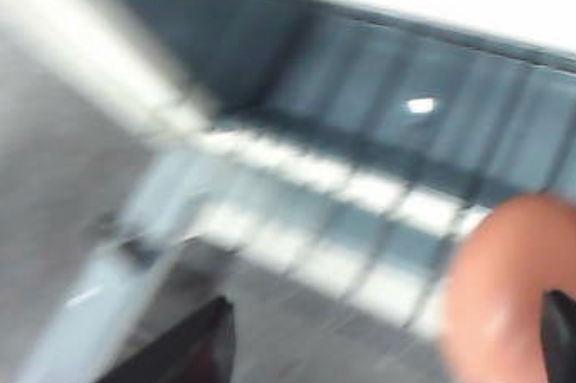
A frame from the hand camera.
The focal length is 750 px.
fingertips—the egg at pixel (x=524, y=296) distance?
0.095 meters from the fingertips.

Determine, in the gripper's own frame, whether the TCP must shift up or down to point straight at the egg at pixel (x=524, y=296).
Move down.

